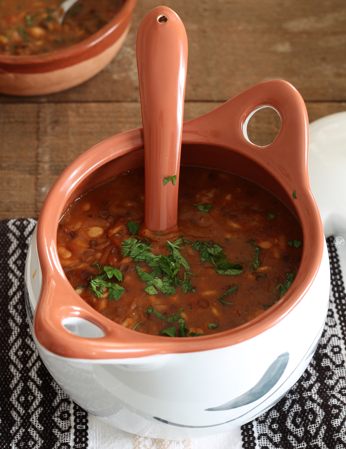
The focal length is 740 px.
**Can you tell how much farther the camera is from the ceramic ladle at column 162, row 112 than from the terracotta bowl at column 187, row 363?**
8.1 cm

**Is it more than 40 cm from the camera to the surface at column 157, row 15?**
Yes

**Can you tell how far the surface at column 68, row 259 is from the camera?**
59.4 cm

